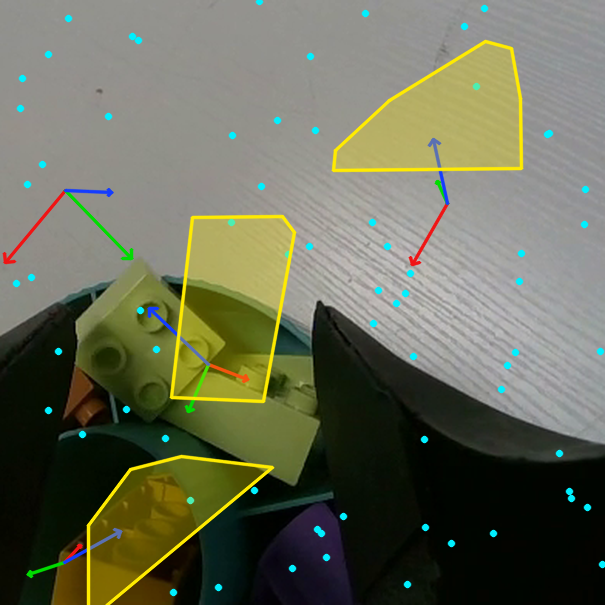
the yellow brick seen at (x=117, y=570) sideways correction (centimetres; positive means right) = -1.8
